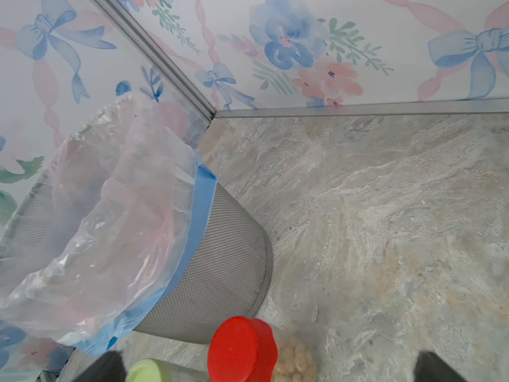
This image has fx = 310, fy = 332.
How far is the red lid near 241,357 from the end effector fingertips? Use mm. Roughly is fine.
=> 227 millimeters
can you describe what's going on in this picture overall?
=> it's a tilted close-up of a corner with a marbled grey-beige surface and walls covered in floral and ribbon wallpaper. a mesh bin with a clear plastic liner stands on the left, and a couple of containers with colored lids are at the bottom. most of the surface on the right is empty.
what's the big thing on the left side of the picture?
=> a mesh trash bin with a plastic liner
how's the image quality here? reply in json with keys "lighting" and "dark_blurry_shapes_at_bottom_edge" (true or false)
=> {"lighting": "soft and fairly even", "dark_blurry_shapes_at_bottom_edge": true}
